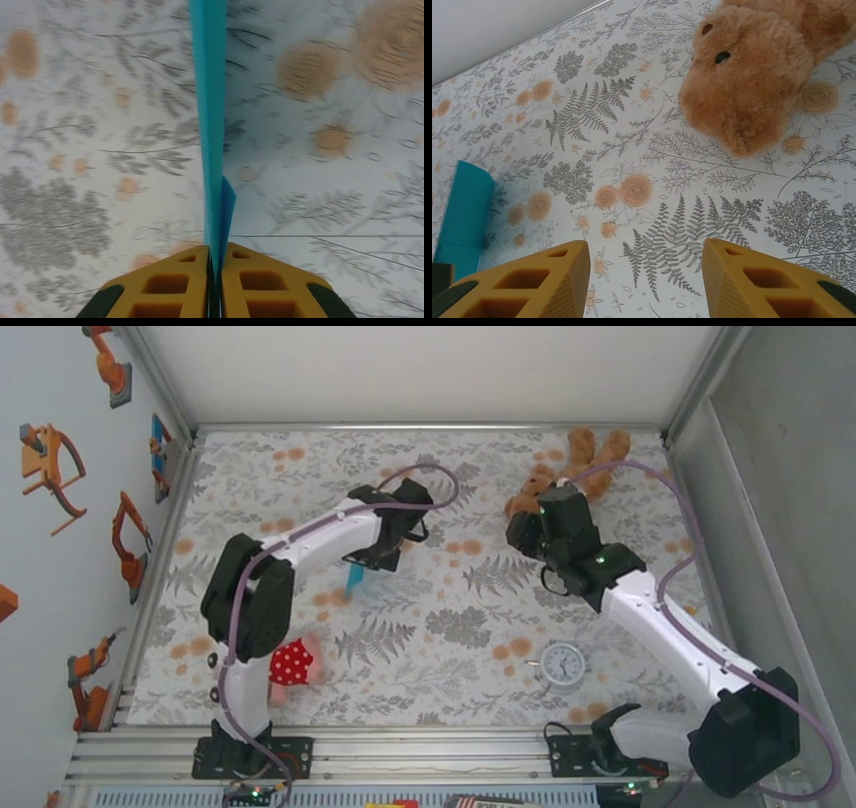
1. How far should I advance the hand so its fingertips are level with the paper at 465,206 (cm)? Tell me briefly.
20.7 cm in the pointing direction.
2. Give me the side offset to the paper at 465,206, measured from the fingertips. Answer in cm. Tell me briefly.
Approximately 23.5 cm left.
